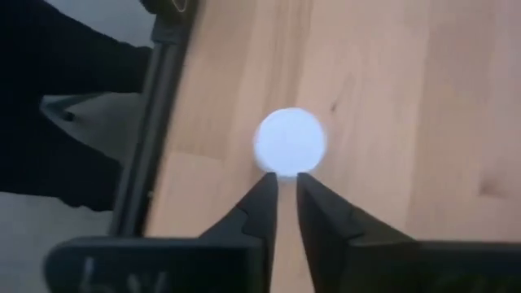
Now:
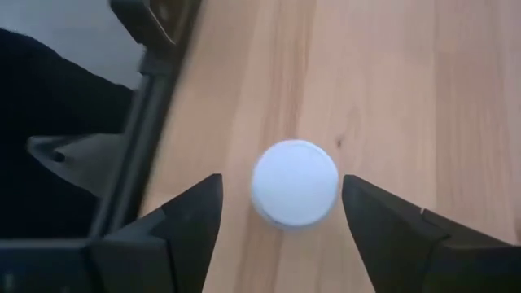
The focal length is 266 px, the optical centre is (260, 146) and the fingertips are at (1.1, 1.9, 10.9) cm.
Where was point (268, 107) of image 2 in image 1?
[270, 76]
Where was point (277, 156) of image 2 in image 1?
[278, 123]
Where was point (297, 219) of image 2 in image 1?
[292, 172]
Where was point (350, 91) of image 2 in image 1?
[347, 60]
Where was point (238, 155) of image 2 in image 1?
[243, 120]
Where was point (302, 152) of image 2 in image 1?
[298, 120]
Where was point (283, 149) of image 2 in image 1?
[282, 117]
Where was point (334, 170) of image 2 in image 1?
[323, 137]
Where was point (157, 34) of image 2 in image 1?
[168, 3]
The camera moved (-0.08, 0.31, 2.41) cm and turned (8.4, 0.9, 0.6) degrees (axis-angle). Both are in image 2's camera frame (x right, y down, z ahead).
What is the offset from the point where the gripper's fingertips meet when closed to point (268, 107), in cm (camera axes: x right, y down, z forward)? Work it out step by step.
Same point in image 1: (270, 76)
Lens distortion: small
Without the rotation = (270, 76) rotated by (-8.4, -0.9, -0.6) degrees = (265, 116)
Disparity in y = 116 − 107 = 9 px, too small to triangulate
Depth by eye ≈ 19.4 cm
Right of the camera = (x − centre x) × depth / focal length = (268 − 260) × 19.4 / 266 = 0.6 cm
Down from the camera = (y − centre y) × depth / focal length = (107 − 146) × 19.4 / 266 = -2.8 cm
From the fingertips = (right, down, depth) − fingertips = (0.6, -2.8, 19.4) − (1.1, 1.9, 10.9) = (-0.5, -4.7, 8.5) cm
Between the fingers? no
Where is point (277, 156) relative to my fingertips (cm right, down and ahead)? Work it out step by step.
Same point in image 1: (278, 123)
Lens distortion: small
Without the rotation = (278, 123) rotated by (-8.4, -0.9, -0.6) degrees = (274, 162)
Disparity in y = 162 − 156 = 6 px, too small to triangulate
Depth by eye ≈ 11.1 cm
Right of the camera = (x − centre x) × depth / focal length = (277 − 260) × 11.1 / 266 = 0.7 cm
Down from the camera = (y − centre y) × depth / focal length = (156 − 146) × 11.1 / 266 = 0.4 cm
From the fingertips = (right, down, depth) − fingertips = (0.7, 0.4, 11.1) − (1.1, 1.9, 10.9) = (-0.4, -1.5, 0.2) cm
Between the fingers? maybe
